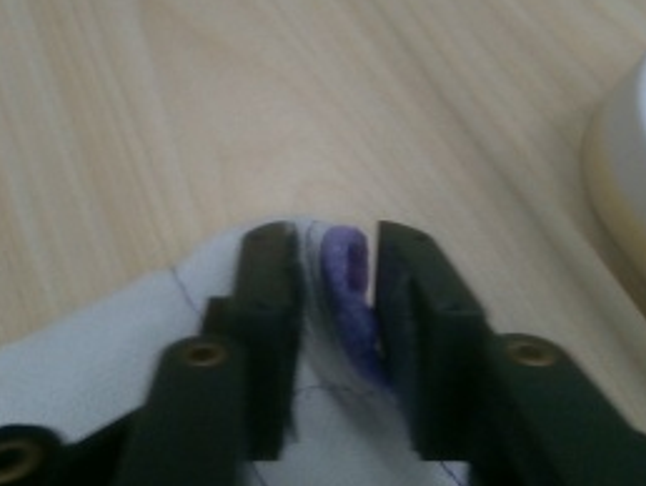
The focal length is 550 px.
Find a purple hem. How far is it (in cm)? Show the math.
Location: (346, 294)
Edge pixels: (338, 225), (362, 371)
Apparent span = √((362 − 338)² + (371 − 225)²) = 148 px
Real span ≈ 2.6 cm
Distance = focal length × real span ÷ apparent span = 550 × 2.6 ÷ 148 = 9.7 cm
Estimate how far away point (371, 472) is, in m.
0.088
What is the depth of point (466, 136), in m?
0.138
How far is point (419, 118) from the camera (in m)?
0.140
